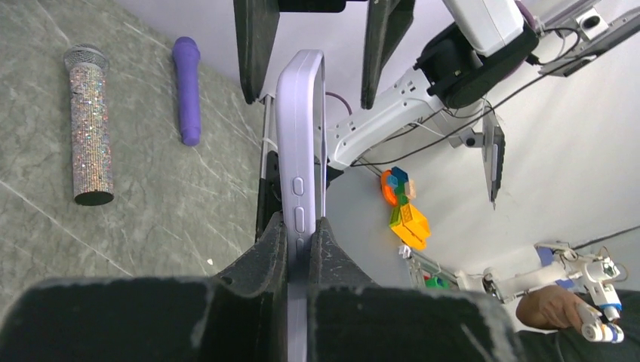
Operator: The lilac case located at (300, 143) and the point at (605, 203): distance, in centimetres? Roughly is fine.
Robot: Close to 221 cm.
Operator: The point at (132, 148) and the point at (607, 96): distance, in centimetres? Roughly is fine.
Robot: Close to 143 cm.
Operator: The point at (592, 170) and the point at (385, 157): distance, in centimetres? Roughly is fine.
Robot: Close to 115 cm.
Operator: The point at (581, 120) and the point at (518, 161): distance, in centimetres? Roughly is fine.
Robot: Close to 25 cm.
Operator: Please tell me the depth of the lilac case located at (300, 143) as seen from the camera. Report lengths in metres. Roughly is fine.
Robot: I'd say 0.10 m.
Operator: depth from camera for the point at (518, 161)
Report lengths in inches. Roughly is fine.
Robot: Somewhere near 54 in.
